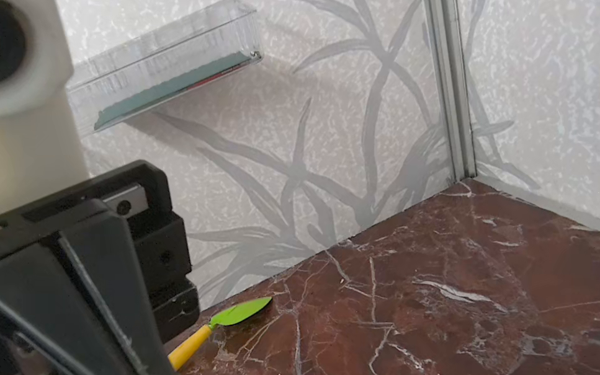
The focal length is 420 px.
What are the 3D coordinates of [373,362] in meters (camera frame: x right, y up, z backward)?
(0.086, -0.197, -0.496)

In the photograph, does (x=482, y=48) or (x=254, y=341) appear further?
(x=482, y=48)

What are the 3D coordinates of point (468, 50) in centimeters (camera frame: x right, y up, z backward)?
(25.7, 19.5, -74.7)

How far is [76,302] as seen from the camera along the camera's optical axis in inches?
4.12

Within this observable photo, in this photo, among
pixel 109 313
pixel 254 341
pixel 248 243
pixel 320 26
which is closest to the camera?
pixel 109 313

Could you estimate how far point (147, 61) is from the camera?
0.534m

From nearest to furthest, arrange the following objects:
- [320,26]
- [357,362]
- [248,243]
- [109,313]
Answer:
[109,313], [357,362], [320,26], [248,243]

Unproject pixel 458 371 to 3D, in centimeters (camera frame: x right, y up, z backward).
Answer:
(16.6, -18.6, -45.5)

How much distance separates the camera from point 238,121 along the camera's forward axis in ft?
2.306

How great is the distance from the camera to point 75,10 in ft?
1.921

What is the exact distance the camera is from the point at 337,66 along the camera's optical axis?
0.733 metres

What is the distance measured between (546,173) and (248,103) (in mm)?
459

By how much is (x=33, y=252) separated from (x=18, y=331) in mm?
22

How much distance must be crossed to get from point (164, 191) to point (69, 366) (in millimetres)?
79

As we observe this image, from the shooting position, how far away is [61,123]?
0.448 feet

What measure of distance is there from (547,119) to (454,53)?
18.1 cm

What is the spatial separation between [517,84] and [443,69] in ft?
0.420

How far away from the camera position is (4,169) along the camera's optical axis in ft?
0.416

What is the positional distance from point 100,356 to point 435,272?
22.19 inches

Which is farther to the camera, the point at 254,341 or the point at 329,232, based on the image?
the point at 329,232

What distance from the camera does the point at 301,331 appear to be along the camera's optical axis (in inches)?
22.71

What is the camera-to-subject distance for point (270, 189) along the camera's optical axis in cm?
75.2

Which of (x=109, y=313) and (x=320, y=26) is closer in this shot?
(x=109, y=313)
